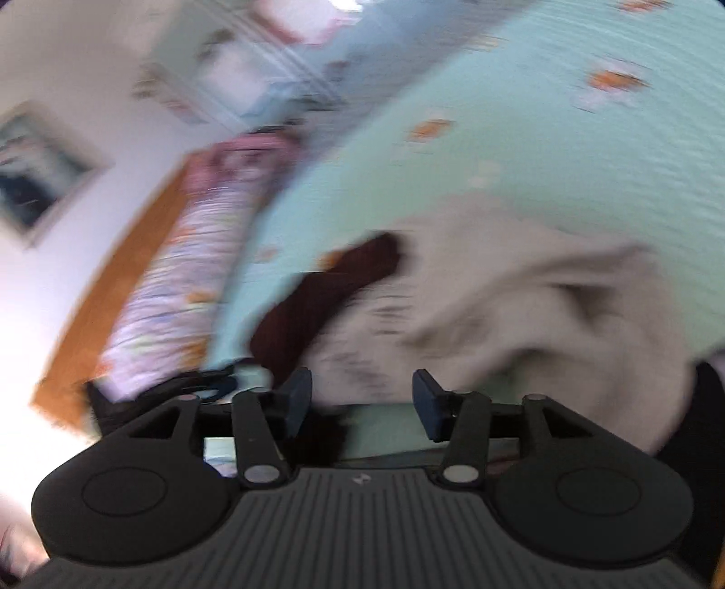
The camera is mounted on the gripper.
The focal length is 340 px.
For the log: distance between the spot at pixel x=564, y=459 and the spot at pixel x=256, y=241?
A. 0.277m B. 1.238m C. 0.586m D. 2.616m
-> B.
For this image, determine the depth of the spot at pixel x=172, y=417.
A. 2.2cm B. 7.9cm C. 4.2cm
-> B.
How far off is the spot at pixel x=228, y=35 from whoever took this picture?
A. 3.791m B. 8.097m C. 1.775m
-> C.
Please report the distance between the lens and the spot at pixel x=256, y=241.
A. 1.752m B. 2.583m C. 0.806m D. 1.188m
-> D.
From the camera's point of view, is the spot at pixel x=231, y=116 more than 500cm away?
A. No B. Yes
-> A.
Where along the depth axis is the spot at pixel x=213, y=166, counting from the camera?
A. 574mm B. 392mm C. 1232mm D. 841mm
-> C.
